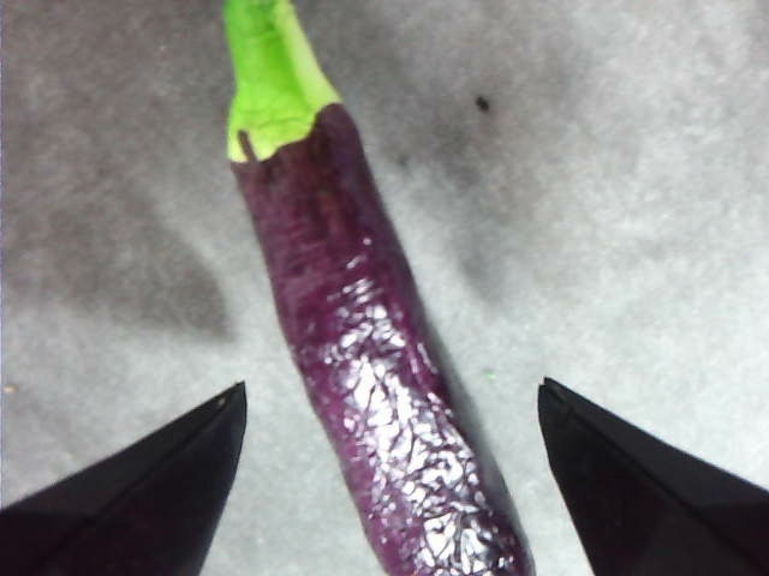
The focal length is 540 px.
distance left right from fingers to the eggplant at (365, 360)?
6 millimetres left.

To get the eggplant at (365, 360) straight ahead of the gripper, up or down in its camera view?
Up.

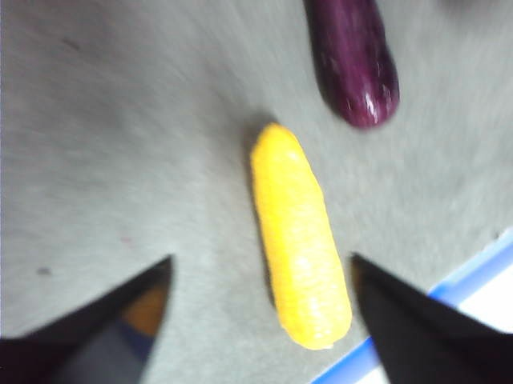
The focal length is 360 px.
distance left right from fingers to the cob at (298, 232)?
20 millimetres right.

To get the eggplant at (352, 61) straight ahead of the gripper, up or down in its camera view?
Up.

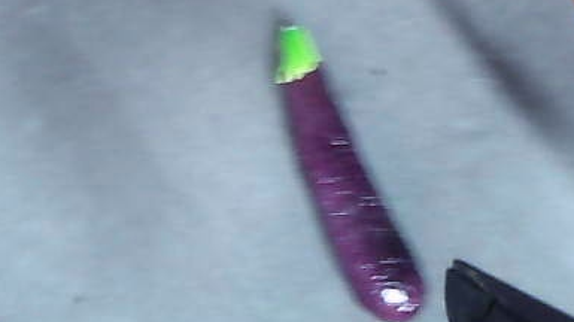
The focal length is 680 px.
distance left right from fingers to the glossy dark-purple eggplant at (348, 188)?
69 millimetres right.

